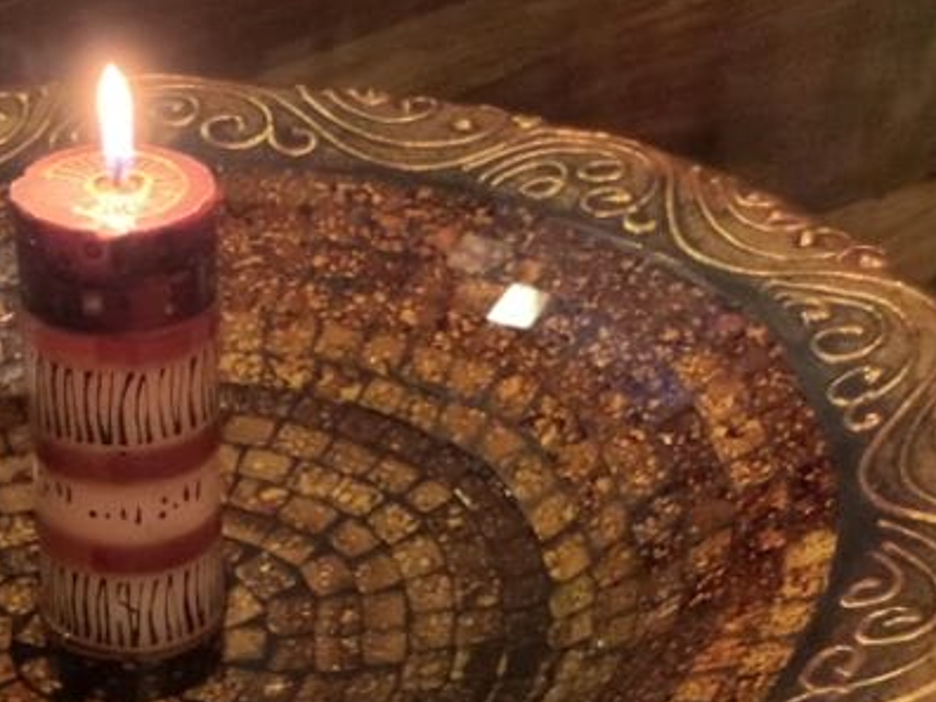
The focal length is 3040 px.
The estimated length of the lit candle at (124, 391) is 12 cm.
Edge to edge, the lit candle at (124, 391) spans 4 cm.
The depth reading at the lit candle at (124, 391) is 61 cm.
